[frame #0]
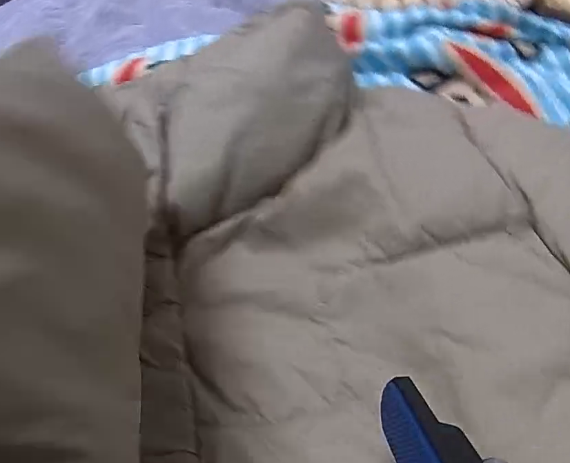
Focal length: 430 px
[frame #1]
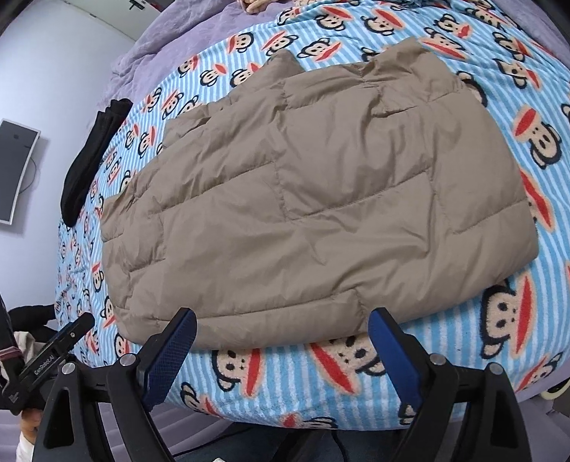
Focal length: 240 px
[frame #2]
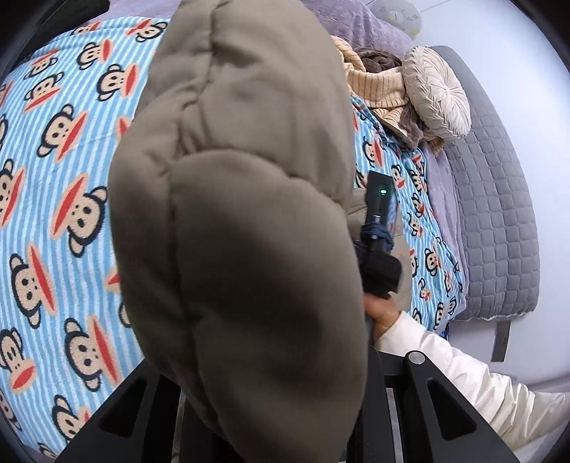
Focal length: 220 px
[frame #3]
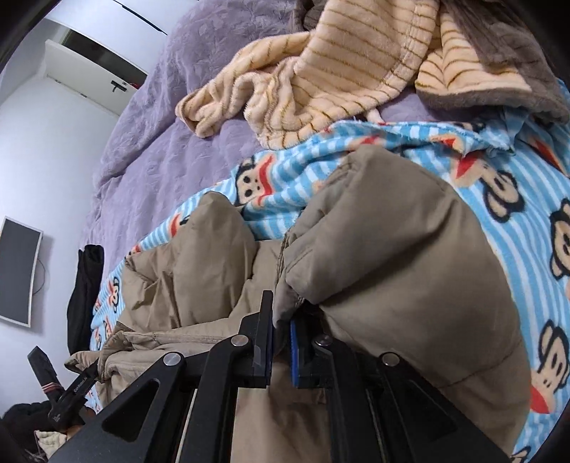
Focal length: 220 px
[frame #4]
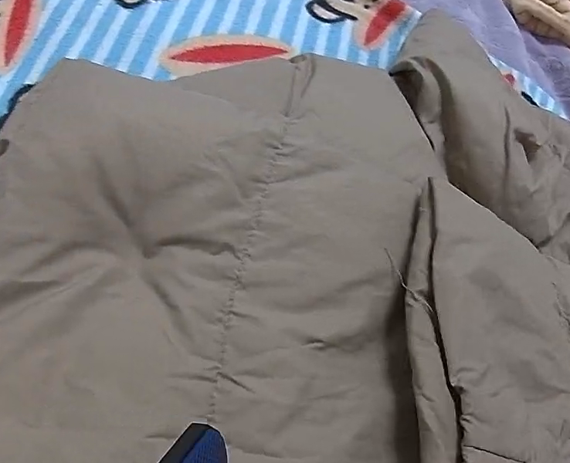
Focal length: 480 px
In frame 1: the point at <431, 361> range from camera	64 millimeters
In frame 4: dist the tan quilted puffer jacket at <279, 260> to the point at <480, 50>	187 millimeters
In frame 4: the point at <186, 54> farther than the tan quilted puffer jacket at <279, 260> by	82 millimeters
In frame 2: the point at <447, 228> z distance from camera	617 millimeters
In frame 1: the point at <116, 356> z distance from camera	321 millimeters
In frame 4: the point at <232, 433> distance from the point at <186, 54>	195 millimeters
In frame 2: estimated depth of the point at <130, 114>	199 millimeters
